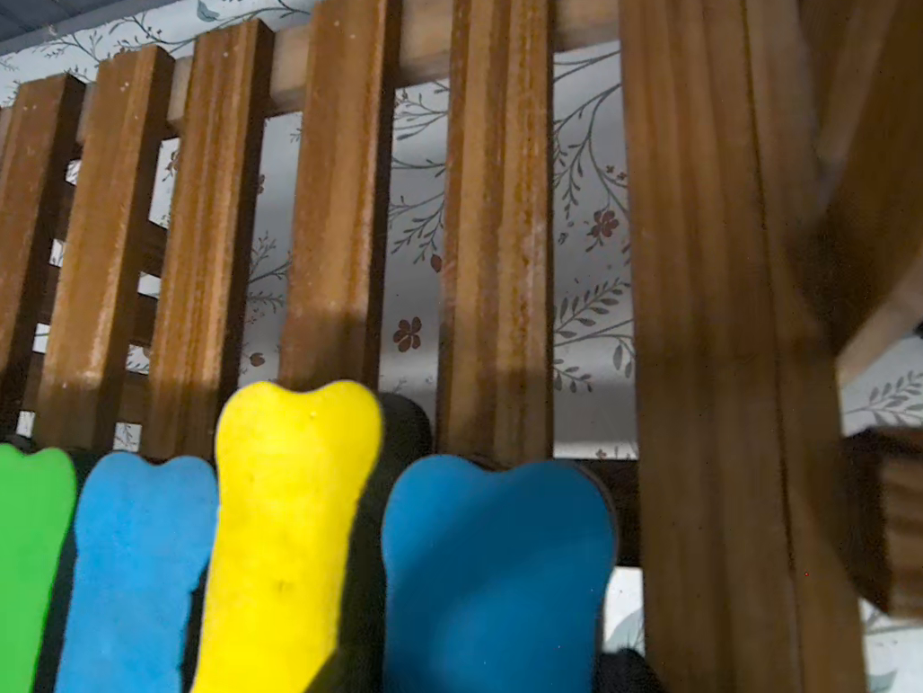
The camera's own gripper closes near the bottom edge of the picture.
Q1. Tell the distance of the fingers tips to the blue eraser at x=491, y=627. In centimetres, please.
A1. 1.3

